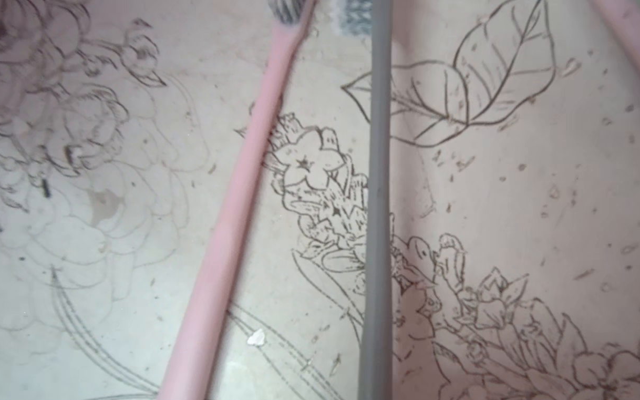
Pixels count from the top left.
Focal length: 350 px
(1) Quick one: depth of the point at <425, 259> (centimeters)? Round it.
Solution: around 10 cm
(2) Say which is more distant from the camera: the point at <38, 181> or the point at <294, 295>.
Solution: the point at <38, 181>
(3) please estimate depth for the point at <131, 197>
[centimeters] Round it.
Solution: around 13 cm
